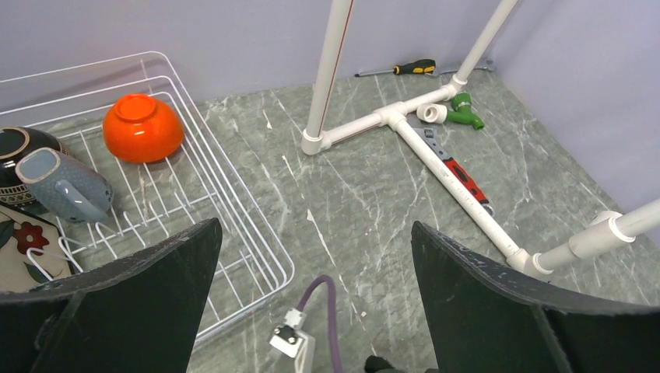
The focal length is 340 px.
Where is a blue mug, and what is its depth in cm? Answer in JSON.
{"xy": [71, 190], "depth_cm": 37.2}
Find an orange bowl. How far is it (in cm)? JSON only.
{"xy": [143, 128], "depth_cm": 46.5}
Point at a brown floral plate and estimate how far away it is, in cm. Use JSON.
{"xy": [28, 232], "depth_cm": 37.0}
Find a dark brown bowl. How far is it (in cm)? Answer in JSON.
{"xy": [21, 140], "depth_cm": 40.7}
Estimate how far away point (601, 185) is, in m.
0.704
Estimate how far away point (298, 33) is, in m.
0.584
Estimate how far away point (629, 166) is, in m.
0.653
